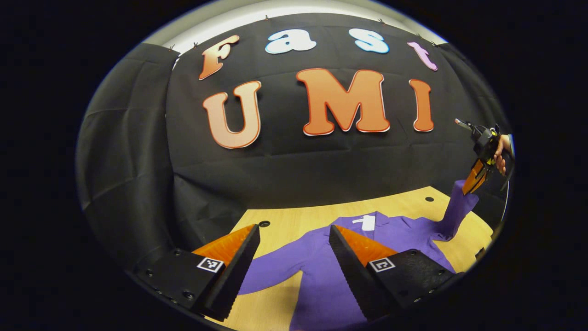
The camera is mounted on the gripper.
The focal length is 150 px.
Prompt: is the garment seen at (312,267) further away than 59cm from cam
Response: No

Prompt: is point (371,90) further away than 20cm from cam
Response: Yes

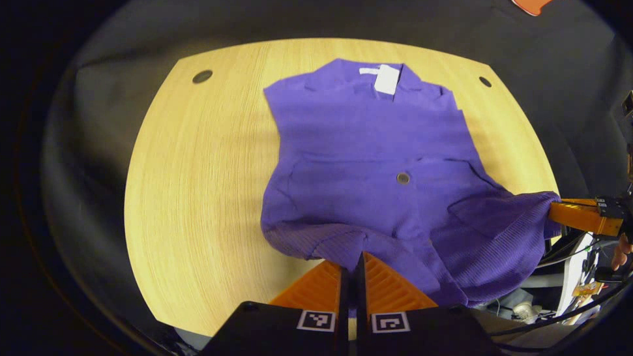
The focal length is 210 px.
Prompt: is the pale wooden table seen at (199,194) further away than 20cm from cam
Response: Yes

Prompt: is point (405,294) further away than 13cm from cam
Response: No

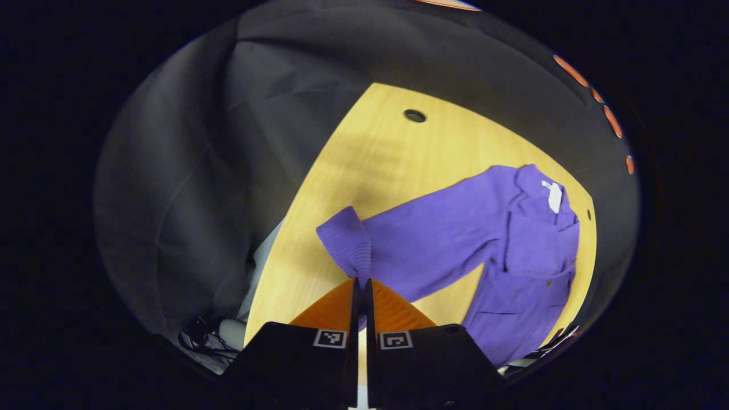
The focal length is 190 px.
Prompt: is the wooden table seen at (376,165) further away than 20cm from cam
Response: Yes

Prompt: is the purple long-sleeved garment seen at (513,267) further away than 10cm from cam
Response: Yes

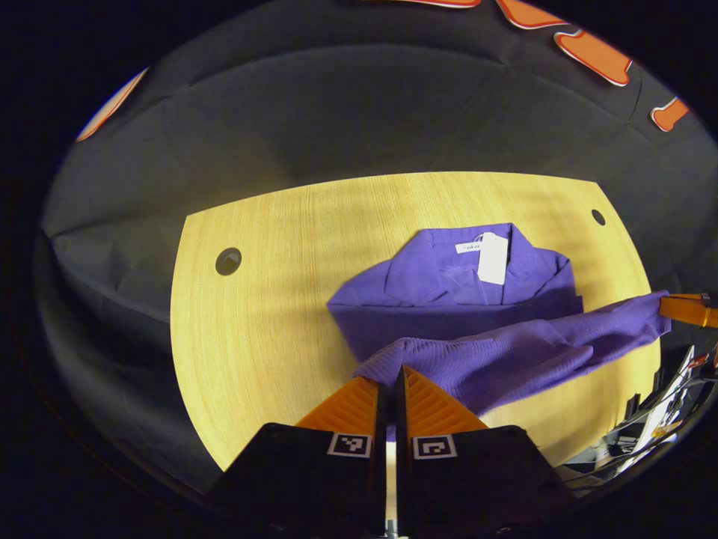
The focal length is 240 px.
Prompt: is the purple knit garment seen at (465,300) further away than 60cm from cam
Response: No

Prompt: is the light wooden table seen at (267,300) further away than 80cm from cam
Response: No

